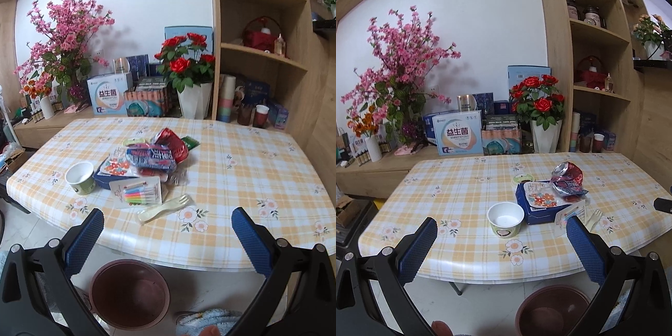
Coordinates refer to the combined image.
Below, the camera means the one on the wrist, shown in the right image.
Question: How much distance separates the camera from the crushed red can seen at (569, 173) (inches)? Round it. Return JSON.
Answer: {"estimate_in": 18}

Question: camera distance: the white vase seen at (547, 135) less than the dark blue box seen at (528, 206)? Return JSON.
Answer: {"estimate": false}

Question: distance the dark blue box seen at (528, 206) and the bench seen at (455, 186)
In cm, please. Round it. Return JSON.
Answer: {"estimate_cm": 30}

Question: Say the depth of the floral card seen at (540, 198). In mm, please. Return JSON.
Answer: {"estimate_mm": 415}

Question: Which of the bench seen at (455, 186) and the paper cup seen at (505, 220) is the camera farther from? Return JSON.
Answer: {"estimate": "bench"}

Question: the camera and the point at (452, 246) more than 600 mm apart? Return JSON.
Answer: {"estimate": false}

